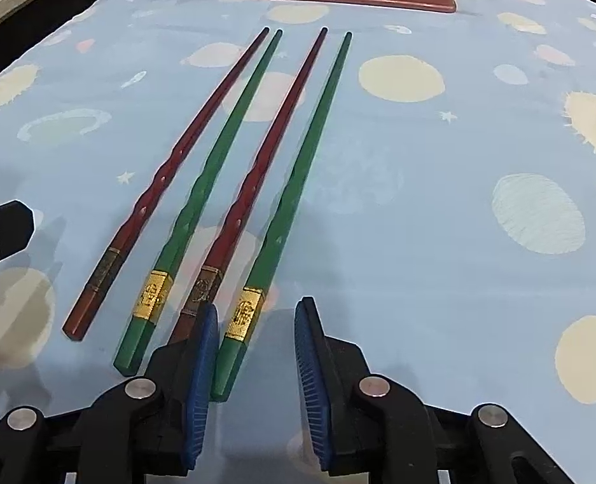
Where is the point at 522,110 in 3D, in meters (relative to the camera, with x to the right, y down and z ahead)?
(0.134, -0.074, 0.195)

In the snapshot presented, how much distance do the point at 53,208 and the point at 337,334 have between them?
0.15 metres

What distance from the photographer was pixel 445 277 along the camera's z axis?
139 mm

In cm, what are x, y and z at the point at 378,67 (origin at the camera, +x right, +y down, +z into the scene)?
(5.2, -10.7, 22.3)

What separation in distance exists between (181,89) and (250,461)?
0.20 metres

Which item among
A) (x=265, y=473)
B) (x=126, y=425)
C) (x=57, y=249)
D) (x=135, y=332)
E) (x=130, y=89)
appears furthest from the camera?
(x=130, y=89)

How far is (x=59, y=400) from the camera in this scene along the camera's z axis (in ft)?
0.38

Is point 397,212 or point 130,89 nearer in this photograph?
point 397,212

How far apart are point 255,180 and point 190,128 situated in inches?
2.18

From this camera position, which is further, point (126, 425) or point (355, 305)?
point (355, 305)

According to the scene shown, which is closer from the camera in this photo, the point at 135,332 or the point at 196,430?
the point at 196,430

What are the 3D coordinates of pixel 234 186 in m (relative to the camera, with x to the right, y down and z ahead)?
(-0.028, -0.024, 0.169)

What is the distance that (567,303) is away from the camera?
0.417 ft

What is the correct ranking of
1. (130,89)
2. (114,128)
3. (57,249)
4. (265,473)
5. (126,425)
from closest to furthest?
(126,425) < (265,473) < (57,249) < (114,128) < (130,89)

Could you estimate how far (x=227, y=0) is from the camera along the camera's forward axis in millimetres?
312

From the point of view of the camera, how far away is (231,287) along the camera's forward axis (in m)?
0.14

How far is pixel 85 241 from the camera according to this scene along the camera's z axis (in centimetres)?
15.6

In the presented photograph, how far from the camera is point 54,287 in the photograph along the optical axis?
0.14m

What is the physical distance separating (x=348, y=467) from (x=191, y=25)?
1.052ft

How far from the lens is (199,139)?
19.0 centimetres

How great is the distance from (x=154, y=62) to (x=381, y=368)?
0.24 metres

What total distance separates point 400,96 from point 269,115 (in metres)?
0.07

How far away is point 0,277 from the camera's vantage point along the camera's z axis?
145 millimetres
